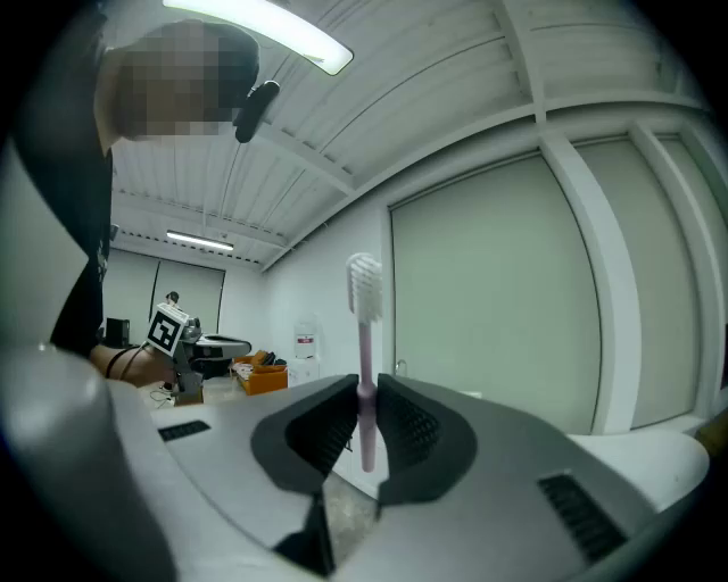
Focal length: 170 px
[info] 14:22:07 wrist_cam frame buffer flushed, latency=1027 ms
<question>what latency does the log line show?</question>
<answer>1027 ms</answer>
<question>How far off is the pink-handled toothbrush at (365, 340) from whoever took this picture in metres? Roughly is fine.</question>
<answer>0.1</answer>
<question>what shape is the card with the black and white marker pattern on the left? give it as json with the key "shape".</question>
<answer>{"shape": "square"}</answer>
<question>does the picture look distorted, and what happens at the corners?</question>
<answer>yes, it has a wide fisheye look and the corners fade to black.</answer>
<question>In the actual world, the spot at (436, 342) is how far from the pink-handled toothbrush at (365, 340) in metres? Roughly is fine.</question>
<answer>1.3</answer>
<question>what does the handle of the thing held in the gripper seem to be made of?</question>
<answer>it looks like it's made of plastic.</answer>
